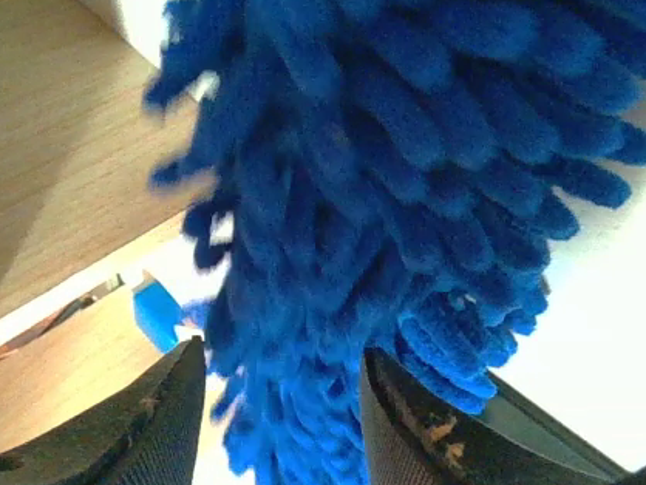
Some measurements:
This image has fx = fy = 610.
> How far is the point at 88,450 from me, looking through this camera?
7.8 cm.
> How far is the point at 385,84 from me, looking through this camera?
10.4 cm.
> How far is the point at 98,138 from me, looking through this camera?
22.1 cm.
> How far is the point at 152,206 from me, looking through this camera?
20.6 cm.
> How far is the point at 112,8 from me, looking through this camera?
25.3 cm.
> How far is the point at 22,436 from me, looking through this camera?
38.9 cm.
